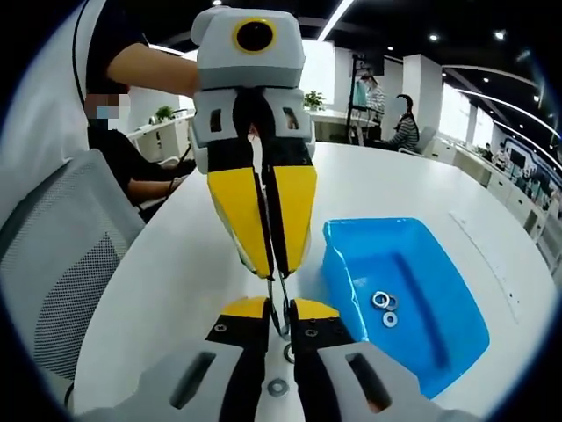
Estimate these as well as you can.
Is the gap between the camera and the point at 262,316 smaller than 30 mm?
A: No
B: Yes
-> A: No
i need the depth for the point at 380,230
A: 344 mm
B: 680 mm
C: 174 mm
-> C: 174 mm
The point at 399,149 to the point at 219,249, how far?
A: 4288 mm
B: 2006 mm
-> B: 2006 mm
